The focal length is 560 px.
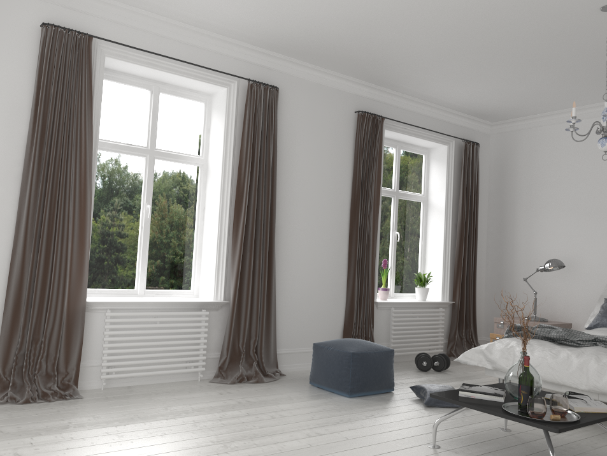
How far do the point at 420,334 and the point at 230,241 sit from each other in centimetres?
267

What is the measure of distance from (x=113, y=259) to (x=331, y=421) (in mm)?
2318

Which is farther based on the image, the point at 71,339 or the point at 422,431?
the point at 71,339

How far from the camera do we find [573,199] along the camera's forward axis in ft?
21.6

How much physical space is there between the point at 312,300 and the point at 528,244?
9.97ft

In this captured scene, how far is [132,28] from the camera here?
15.1ft

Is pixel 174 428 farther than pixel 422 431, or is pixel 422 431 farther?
pixel 422 431

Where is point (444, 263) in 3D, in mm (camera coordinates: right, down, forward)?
(1746, 440, 6991)

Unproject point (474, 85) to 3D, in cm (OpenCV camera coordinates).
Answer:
(181, -151, 598)

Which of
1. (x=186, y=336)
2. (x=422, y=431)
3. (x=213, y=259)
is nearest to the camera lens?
(x=422, y=431)

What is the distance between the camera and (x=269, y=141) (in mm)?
5242

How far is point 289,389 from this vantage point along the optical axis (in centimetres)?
470

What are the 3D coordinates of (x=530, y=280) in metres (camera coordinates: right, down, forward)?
(2.78, 0.64, 6.94)

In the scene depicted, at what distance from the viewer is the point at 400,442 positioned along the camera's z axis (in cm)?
346

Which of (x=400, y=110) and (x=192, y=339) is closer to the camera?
(x=192, y=339)

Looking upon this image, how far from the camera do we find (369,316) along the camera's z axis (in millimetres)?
6023

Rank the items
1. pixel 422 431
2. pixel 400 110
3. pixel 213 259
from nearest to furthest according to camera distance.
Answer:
pixel 422 431 → pixel 213 259 → pixel 400 110

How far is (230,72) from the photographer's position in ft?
16.9

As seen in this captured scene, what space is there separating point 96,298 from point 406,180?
4043 mm

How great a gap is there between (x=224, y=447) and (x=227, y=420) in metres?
0.53

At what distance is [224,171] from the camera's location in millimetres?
5119

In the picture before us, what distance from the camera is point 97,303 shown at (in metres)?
4.32

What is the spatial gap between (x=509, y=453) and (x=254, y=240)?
108 inches
